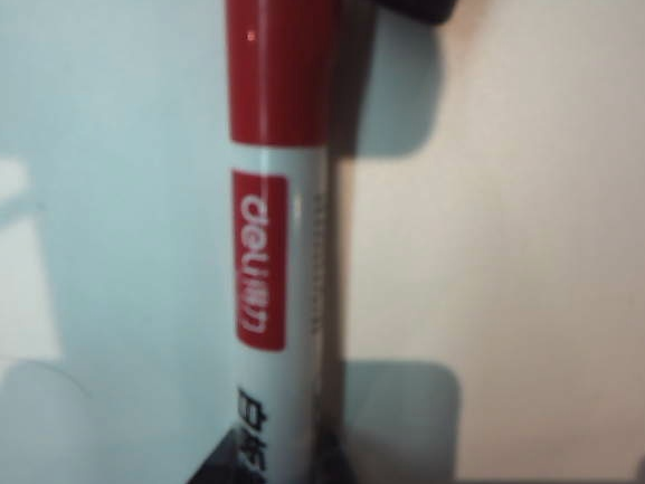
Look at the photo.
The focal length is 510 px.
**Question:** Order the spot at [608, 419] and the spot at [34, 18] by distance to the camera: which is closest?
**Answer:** the spot at [34, 18]

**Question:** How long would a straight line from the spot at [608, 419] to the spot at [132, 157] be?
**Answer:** 99 millimeters

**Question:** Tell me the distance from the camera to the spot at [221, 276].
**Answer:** 89 millimeters

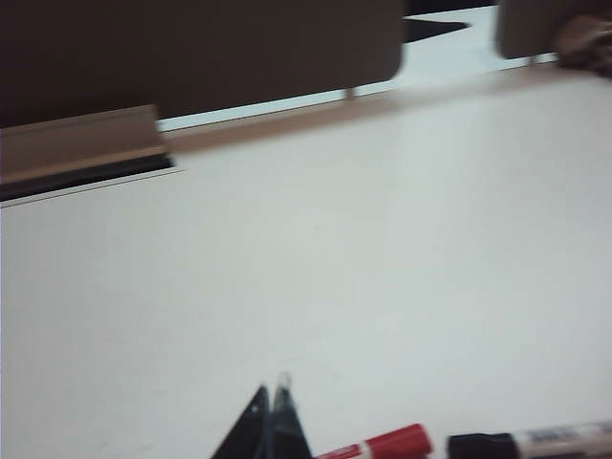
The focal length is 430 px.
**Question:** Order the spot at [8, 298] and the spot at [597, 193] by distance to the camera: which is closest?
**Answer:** the spot at [8, 298]

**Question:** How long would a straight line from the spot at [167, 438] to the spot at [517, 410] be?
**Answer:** 192 millimeters

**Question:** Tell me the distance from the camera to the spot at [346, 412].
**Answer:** 245 millimeters

